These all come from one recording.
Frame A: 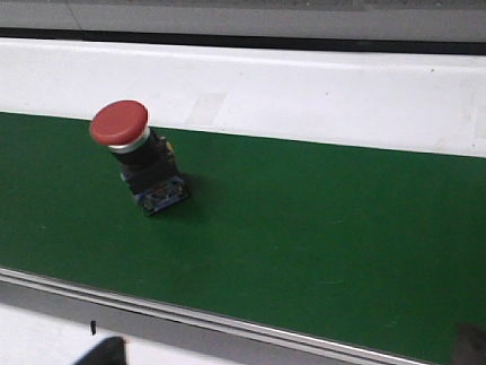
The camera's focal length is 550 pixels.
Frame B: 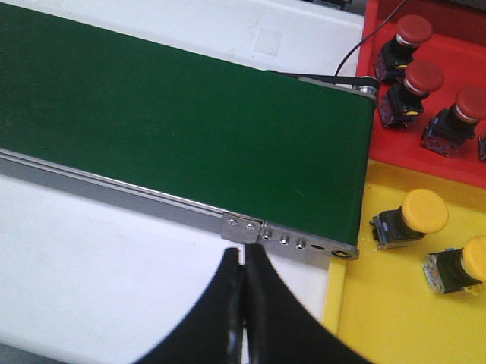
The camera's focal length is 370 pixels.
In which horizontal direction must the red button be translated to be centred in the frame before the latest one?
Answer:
right
